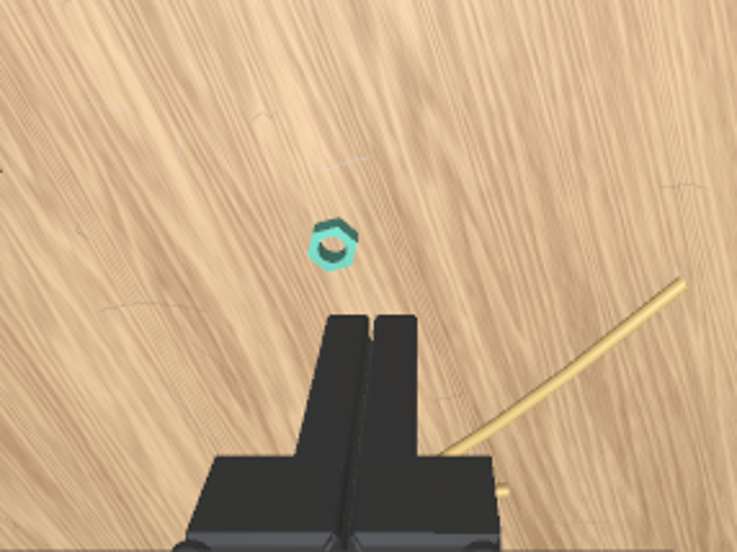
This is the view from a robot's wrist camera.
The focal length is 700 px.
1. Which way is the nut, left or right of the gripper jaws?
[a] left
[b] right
[a]
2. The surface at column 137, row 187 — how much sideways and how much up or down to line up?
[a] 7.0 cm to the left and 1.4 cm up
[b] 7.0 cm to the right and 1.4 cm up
[a]
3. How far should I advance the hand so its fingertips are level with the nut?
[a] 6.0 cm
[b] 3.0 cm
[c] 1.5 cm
[a]
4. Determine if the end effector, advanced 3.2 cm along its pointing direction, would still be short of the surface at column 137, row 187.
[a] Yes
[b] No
[a]
